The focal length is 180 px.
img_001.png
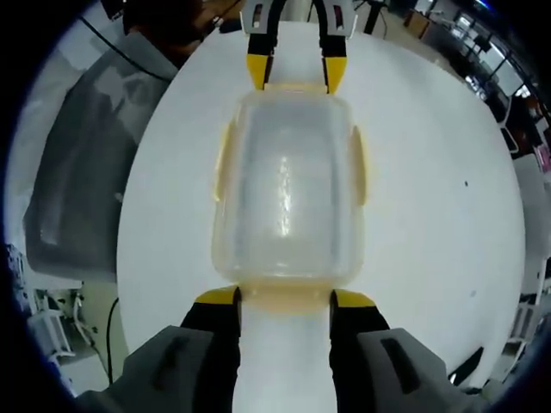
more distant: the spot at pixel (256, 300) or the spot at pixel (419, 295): the spot at pixel (419, 295)
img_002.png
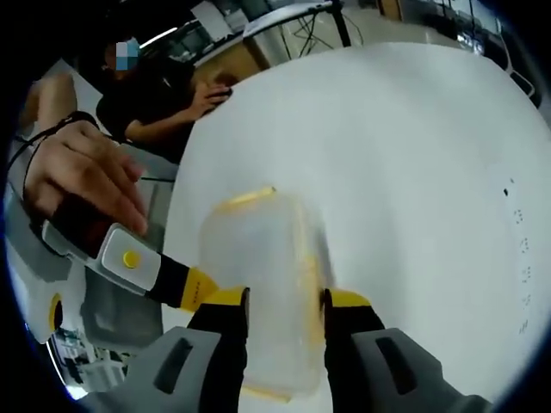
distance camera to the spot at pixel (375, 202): 18.1 cm
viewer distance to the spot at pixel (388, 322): 13.1 cm
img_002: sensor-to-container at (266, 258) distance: 20.8 cm
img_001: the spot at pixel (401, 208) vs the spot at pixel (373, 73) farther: the spot at pixel (373, 73)
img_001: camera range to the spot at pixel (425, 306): 16.7 cm
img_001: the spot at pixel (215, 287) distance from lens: 17.8 cm
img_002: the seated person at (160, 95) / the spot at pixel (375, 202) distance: 72.1 cm
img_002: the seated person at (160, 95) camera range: 44.3 cm
